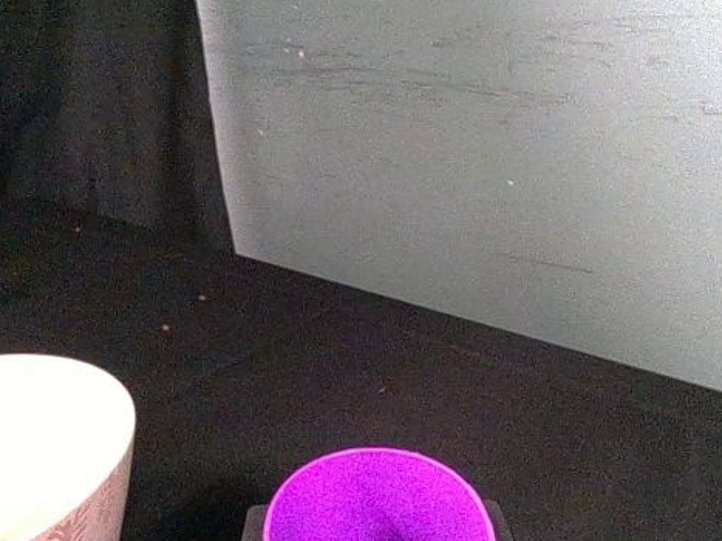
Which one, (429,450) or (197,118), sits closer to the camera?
(429,450)

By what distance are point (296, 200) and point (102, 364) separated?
0.562 metres

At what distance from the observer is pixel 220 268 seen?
0.559 meters

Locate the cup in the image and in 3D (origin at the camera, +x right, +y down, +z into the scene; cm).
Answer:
(379, 538), at (0.5, 7.3, 16.2)

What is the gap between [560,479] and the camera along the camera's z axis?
0.998 ft

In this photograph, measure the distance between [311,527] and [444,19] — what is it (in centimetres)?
67.5

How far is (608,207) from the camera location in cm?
67.0

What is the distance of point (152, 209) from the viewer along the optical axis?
36.84 inches

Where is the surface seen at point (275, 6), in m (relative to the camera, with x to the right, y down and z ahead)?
(-0.118, -0.364, 0.852)

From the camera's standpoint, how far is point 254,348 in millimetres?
421

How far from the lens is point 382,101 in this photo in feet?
2.610

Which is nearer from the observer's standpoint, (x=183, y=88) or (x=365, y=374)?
(x=365, y=374)

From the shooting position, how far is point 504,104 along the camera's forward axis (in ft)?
2.311

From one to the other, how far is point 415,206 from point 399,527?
67.1 centimetres

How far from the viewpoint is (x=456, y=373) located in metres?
0.394

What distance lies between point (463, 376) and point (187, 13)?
2.255 ft

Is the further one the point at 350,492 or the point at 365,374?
the point at 365,374

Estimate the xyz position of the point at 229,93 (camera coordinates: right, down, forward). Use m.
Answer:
(-0.205, -0.275, 0.950)
